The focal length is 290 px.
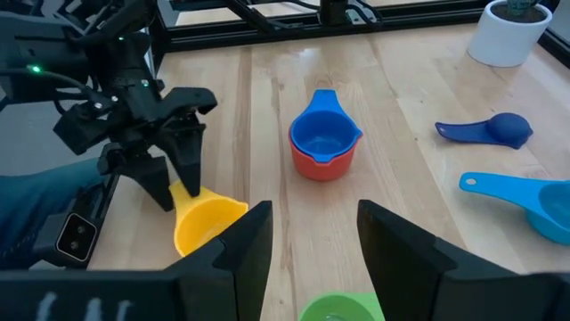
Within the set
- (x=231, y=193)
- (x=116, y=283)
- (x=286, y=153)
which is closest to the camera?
(x=116, y=283)

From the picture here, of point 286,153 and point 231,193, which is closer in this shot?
point 231,193

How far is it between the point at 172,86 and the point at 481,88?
0.527 meters

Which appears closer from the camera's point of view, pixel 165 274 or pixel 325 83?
pixel 165 274

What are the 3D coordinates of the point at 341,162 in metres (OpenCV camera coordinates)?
(0.065, 0.001, 0.339)

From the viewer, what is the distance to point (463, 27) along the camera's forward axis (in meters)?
0.575

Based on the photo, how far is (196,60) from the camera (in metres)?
0.573

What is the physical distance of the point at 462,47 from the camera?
0.532m

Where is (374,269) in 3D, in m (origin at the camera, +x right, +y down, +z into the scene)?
(0.028, 0.034, 0.090)

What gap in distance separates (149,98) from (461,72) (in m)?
0.489

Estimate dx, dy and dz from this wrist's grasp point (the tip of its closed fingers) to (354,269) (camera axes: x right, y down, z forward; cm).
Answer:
(6.1, 9.3, 18.9)

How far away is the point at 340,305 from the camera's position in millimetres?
251

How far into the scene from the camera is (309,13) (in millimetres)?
615

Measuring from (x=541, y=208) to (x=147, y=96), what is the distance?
0.423 metres

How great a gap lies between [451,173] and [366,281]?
182mm

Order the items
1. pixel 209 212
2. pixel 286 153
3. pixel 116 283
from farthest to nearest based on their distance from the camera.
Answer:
pixel 286 153 → pixel 209 212 → pixel 116 283

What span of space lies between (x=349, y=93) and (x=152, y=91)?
11.85 inches

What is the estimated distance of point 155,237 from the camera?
13.28 inches

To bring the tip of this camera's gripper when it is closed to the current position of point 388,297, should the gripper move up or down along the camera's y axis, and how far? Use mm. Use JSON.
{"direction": "down", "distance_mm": 19}

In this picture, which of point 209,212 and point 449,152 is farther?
point 449,152

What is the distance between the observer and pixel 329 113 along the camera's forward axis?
368mm

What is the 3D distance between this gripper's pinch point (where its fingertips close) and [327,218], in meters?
0.236

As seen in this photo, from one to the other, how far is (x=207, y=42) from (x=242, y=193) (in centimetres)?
37.5

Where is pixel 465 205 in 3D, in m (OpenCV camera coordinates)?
(0.210, 0.051, 0.335)

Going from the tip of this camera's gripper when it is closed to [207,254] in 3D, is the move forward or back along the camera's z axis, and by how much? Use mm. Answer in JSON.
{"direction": "back", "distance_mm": 44}

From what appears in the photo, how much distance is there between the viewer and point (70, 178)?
61.2cm

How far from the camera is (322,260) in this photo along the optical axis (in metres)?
0.307
